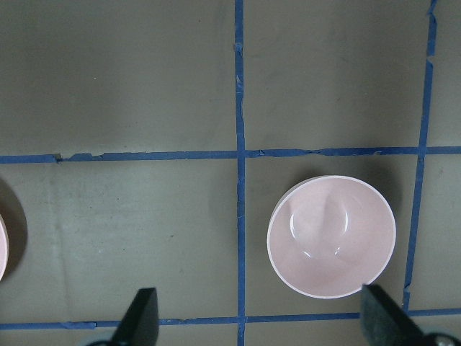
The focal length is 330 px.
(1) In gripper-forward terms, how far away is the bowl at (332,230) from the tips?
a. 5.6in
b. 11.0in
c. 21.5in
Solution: b. 11.0in
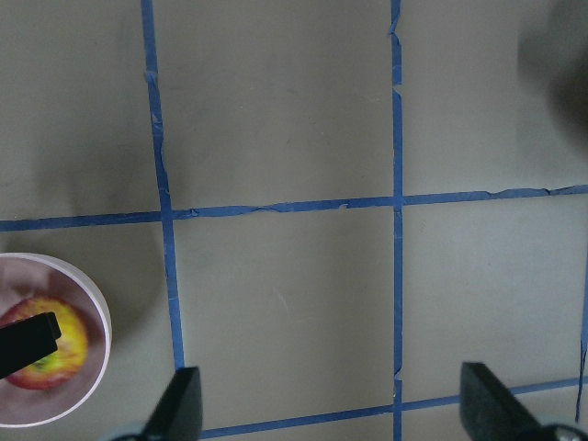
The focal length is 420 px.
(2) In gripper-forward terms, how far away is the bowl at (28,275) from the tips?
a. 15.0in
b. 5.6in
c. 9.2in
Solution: c. 9.2in
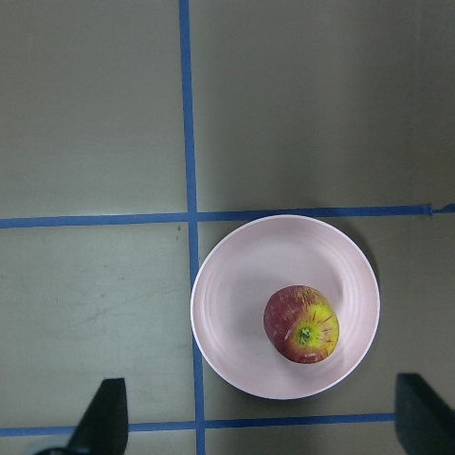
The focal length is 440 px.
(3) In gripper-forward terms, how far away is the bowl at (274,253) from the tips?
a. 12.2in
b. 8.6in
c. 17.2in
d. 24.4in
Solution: a. 12.2in
